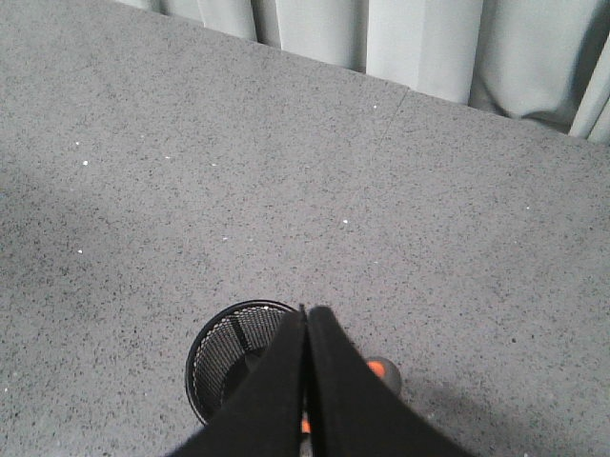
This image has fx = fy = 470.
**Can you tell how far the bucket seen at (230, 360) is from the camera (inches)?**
About 14.8 inches.

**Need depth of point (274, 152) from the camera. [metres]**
About 0.515 metres.

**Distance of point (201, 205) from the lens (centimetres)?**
About 47.8 centimetres.

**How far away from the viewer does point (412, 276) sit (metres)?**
About 0.431 metres.

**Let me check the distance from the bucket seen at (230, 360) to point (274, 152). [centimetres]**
About 23.4 centimetres.

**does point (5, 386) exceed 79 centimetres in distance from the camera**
No.

